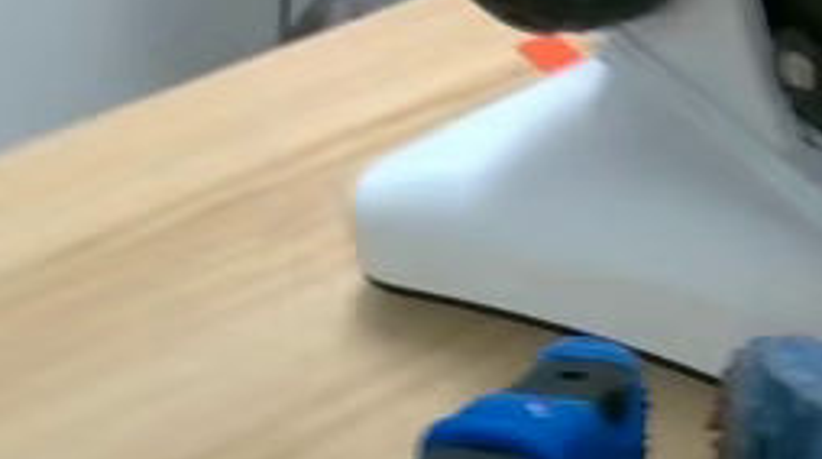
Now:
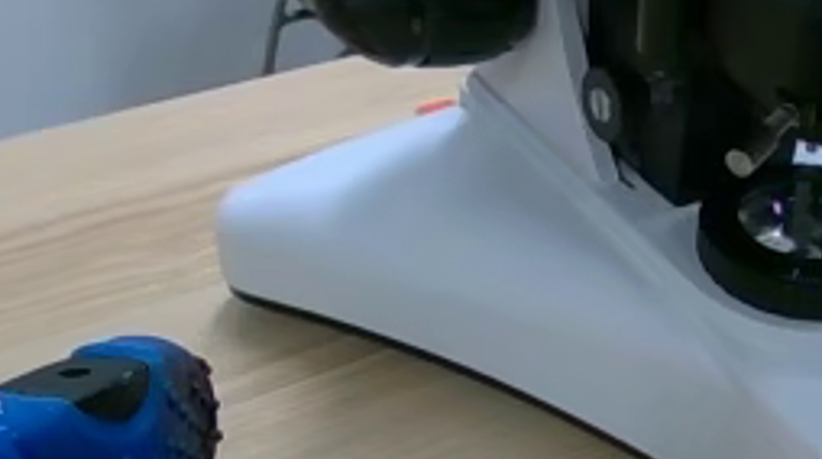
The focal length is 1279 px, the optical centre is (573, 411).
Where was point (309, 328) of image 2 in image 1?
[456, 315]
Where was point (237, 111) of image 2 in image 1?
[326, 66]
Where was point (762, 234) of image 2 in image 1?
out of view
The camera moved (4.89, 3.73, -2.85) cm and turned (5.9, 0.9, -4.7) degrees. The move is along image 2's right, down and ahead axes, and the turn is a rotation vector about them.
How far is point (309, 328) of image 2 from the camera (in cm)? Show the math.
Match in image 1: (456, 315)
Lens distortion: small
Without the rotation = (456, 315) rotated by (-5.9, -0.9, 4.7) degrees = (439, 437)
Disparity in x = 439 − 309 = 130 px
Pixels from centre = 439 − 573 = -134 px
Depth = (focal length × move right − pixels from centre × move ahead) / disparity = (1279 × 4.89 − (-134) × (-2.85)) / 130 = (6254.31 − 381.9) / 130 = 5872.41 / 130 = 45.2 cm
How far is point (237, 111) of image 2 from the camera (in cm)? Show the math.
Match in image 1: (326, 66)
Lens distortion: small
Without the rotation = (326, 66) rotated by (-5.9, -0.9, 4.7) degrees = (334, 184)
Disparity in x = 334 − 237 = 97 px
Pixels from centre = 334 − 573 = -239 px
Depth = (focal length × move right − pixels from centre × move ahead) / disparity = (1279 × 4.89 − (-239) × (-2.85)) / 97 = (6254.31 − 681.15) / 97 = 5573.16 / 97 = 57.5 cm
